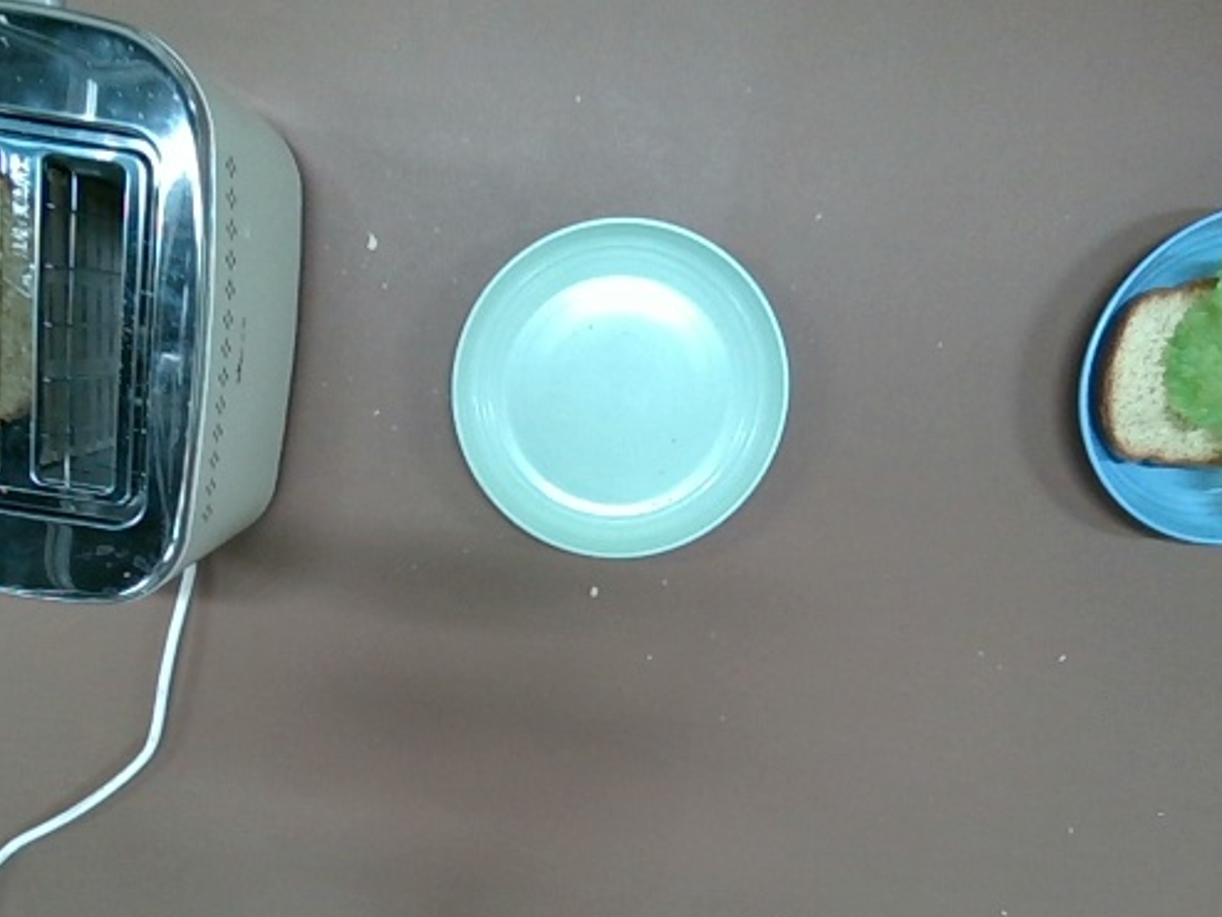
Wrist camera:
Query: The blue plate located at x=620, y=370 is staying where it is; to get the toaster there, must it go farther from the camera or closer to it?
Result: Farther.
Query: With respect to the blue plate located at x=620, y=370, is the bread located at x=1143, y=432 on the right or the left as seen in the photo?
Result: Right.
Query: Compared with the blue plate located at x=620, y=370, is the toaster further right or left in the photo?
Result: Left.
Query: Is the measured width of the blue plate located at x=620, y=370 above 0.1 meters? Return a boolean.
Result: True
